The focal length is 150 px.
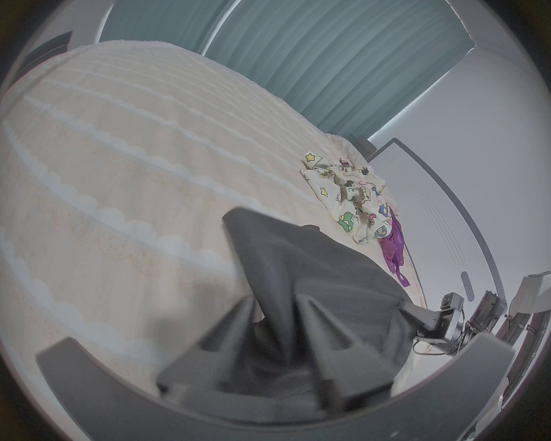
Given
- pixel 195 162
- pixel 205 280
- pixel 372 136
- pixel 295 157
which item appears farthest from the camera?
pixel 372 136

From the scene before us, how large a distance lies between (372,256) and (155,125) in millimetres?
503

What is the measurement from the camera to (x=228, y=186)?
0.541 feet

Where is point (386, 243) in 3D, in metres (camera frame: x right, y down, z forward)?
(0.362, 0.072, 0.408)

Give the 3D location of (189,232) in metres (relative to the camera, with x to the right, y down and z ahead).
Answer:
(-0.071, 0.010, 0.113)

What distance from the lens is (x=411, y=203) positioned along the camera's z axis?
2.506ft

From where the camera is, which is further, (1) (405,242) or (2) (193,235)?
(1) (405,242)

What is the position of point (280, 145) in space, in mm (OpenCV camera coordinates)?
(14, -177, 328)

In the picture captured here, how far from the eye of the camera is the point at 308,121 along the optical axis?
0.91m

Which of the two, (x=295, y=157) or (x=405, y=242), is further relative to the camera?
(x=405, y=242)

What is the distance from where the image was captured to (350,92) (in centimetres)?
101.3

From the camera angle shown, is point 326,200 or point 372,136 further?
point 372,136

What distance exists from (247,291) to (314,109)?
160.9 cm

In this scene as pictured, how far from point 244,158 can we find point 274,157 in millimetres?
80

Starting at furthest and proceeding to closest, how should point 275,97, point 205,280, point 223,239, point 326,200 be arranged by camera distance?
point 275,97, point 326,200, point 223,239, point 205,280

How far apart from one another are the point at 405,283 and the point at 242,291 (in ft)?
1.93

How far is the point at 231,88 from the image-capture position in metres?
0.40

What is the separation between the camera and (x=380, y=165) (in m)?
1.06

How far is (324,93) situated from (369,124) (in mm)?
598

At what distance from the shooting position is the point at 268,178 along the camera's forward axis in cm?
22.1

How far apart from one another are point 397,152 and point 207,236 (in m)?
1.48

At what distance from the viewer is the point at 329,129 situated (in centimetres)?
136.9

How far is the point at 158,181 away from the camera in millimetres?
115
